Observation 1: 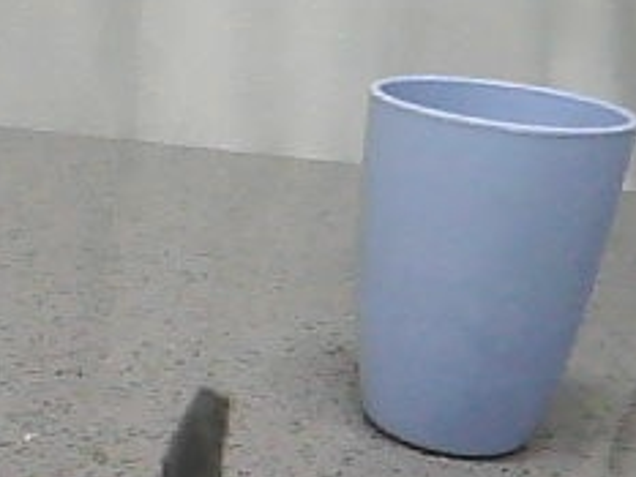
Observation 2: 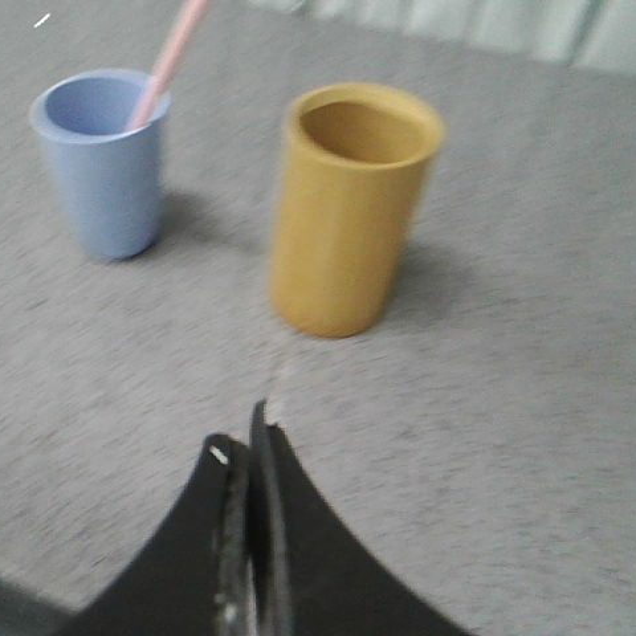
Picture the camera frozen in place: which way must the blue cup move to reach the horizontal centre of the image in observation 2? right
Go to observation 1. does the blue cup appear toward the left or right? right
